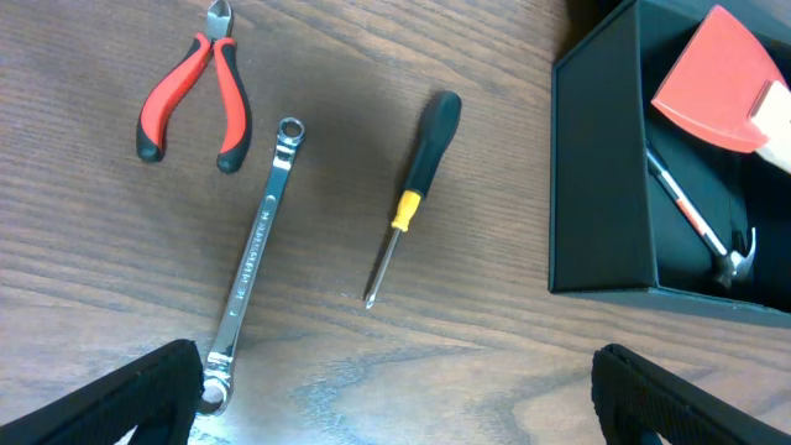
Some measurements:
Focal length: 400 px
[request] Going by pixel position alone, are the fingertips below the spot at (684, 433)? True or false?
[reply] False
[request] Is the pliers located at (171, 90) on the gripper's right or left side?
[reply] left
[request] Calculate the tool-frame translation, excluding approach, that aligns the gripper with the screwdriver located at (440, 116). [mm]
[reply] 27 right, 20 up
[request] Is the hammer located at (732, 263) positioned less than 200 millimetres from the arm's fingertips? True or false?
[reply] False
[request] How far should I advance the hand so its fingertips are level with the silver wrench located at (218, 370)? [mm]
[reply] 79
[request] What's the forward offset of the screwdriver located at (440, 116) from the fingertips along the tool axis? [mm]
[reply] 190
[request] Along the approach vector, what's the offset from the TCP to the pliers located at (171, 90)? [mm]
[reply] 159
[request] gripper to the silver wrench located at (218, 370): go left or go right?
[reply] left
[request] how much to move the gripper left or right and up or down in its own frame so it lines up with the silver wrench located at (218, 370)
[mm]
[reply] 91 left, 84 down
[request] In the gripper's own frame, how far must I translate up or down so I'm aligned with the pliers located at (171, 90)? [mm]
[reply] 41 up
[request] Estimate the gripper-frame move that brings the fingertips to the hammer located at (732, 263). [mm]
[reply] 259 right, 92 down, 193 forward
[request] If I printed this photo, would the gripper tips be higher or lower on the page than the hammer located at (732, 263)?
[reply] Lower
